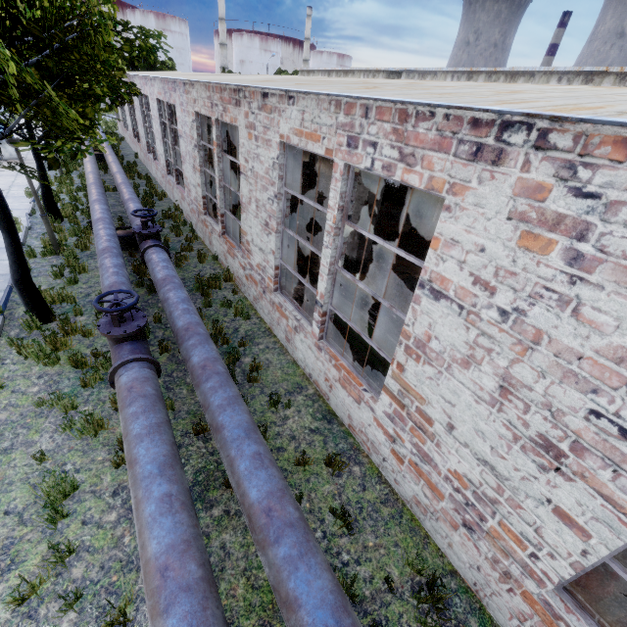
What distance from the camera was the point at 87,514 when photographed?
13.9 ft

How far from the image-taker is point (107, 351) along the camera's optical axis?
6238 mm

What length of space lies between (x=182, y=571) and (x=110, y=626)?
1467 millimetres

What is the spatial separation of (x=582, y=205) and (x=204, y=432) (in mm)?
5704

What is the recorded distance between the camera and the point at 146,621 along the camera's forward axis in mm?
3467

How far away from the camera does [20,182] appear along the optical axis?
51.1 feet

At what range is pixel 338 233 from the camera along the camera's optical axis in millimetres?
4898

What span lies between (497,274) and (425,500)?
334 cm

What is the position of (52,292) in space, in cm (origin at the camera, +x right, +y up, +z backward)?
(-692, 56, -831)

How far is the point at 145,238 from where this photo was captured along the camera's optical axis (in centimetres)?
859

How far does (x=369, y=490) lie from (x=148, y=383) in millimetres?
3752

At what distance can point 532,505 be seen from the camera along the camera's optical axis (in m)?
3.06

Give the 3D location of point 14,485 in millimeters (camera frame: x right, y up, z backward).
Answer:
(-4236, -2434, -4438)

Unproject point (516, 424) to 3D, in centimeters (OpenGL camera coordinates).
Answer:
(196, -107, -302)

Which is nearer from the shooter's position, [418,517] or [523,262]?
[523,262]

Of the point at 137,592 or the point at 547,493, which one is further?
the point at 137,592

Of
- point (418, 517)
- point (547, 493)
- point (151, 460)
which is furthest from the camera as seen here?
point (418, 517)

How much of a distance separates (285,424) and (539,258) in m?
4.67

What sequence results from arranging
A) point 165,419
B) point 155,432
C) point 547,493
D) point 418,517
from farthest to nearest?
point 418,517 → point 165,419 → point 155,432 → point 547,493

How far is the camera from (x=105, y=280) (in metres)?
6.80

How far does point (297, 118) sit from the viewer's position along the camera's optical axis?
16.4ft

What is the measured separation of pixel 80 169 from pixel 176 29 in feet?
264

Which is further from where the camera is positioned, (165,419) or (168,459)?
(165,419)
